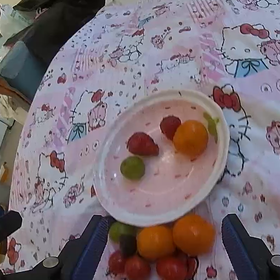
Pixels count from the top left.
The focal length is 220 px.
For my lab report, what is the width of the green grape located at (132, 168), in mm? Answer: 35
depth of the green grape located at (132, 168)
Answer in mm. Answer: 291
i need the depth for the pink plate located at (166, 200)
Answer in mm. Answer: 267
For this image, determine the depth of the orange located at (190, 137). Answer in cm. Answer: 25.7
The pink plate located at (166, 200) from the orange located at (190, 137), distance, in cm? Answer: 8.1
